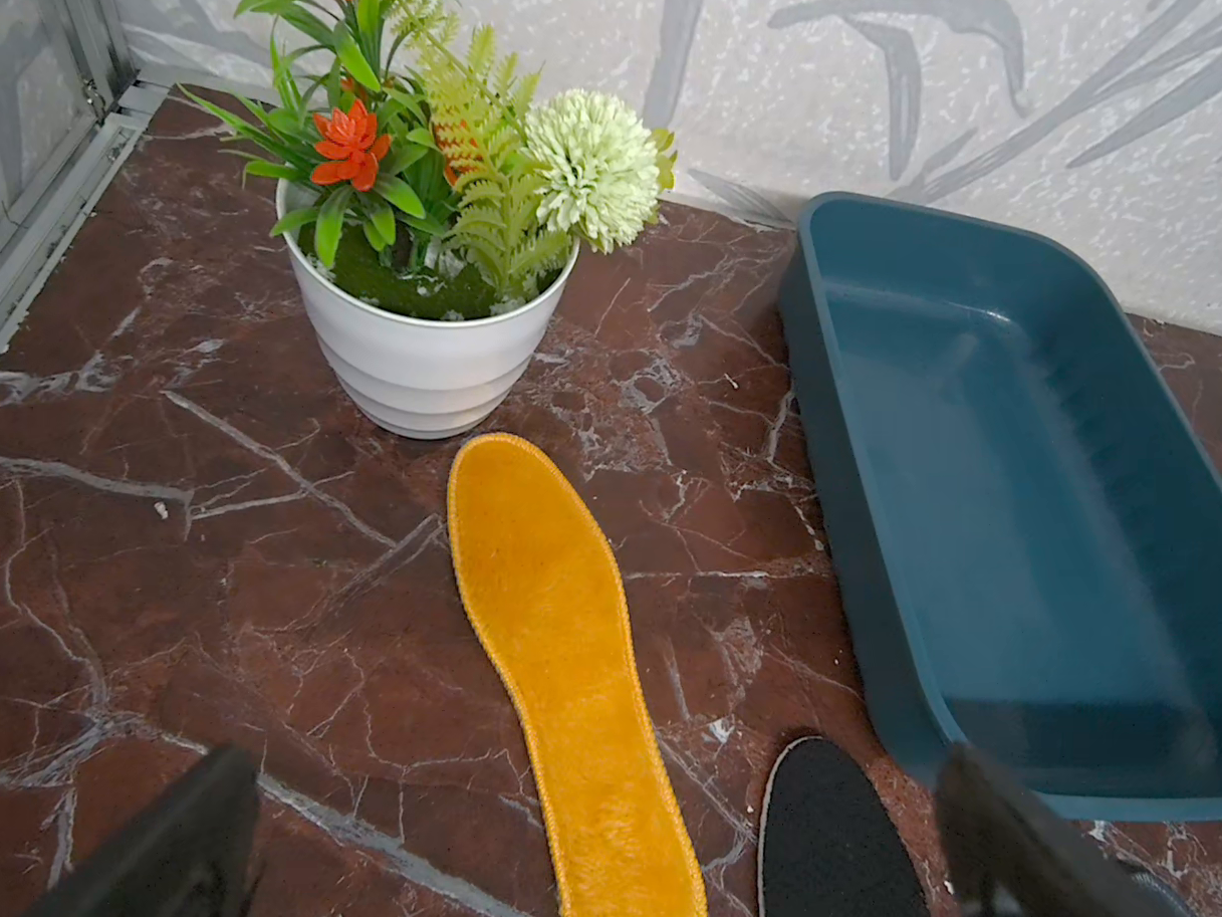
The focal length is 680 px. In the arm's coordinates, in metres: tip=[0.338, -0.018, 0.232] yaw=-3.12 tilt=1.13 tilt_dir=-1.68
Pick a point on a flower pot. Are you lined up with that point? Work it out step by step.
Flower pot: pixel (423, 371)
Where the gripper would land if lowered vertically: (461, 887)
Offset right in the picture ≈ -0.043 m
Offset up in the picture ≈ 0.166 m
Picture right, in the arm's axes = (cos(yaw), sin(yaw)) = (cos(-3.12), sin(-3.12)) = (-1.000, -0.022)
Picture up, in the arm's axes = (-sin(yaw), cos(yaw)) = (0.022, -1.000)
Move = offset right × picture right + offset up × picture up = -0.043 × (-1.000, -0.022) + 0.166 × (0.022, -1.000) = (0.047, -0.165) m
Target = tip + move = (0.338, -0.018) + (0.047, -0.165) = (0.385, -0.183) m
Length of the move = √(0.047² + (-0.165)²) = 0.172 m
Lined up (within 0.02 m)? 0.172 ≥ 0.02, so no
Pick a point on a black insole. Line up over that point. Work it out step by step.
Black insole: pixel (844, 911)
Where the gripper would land if lowered vertically: (461, 887)
Offset right in the picture ≈ 0.163 m
Offset up in the picture ≈ -0.007 m
Picture right, in the arm's axes = (cos(yaw), sin(yaw)) = (cos(-3.12), sin(-3.12)) = (-1.000, -0.022)
Picture up, in the arm's axes = (-sin(yaw), cos(yaw)) = (0.022, -1.000)
Move = offset right × picture right + offset up × picture up = 0.163 × (-1.000, -0.022) + (-0.007) × (0.022, -1.000) = (-0.163, 0.003) m
Target = tip + move = (0.338, -0.018) + (-0.163, 0.003) = (0.175, -0.015) m
Length of the move = √((-0.163)² + 0.003²) = 0.163 m
Lined up to begin with (within 0.02 m)? 0.163 ≥ 0.02, so no
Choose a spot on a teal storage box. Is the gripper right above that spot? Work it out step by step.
Teal storage box: pixel (1072, 618)
Where the gripper would land if lowered vertically: (461, 887)
Offset right in the picture ≈ 0.347 m
Offset up in the picture ≈ 0.128 m
Picture right, in the arm's axes = (cos(yaw), sin(yaw)) = (cos(-3.12), sin(-3.12)) = (-1.000, -0.022)
Picture up, in the arm's axes = (-sin(yaw), cos(yaw)) = (0.022, -1.000)
Move = offset right × picture right + offset up × picture up = 0.347 × (-1.000, -0.022) + 0.128 × (0.022, -1.000) = (-0.344, -0.136) m
Target = tip + move = (0.338, -0.018) + (-0.344, -0.136) = (-0.006, -0.154) m
Length of the move = √((-0.344)² + (-0.136)²) = 0.370 m
Lined up (within 0.02 m)? 0.370 ≥ 0.02, so no
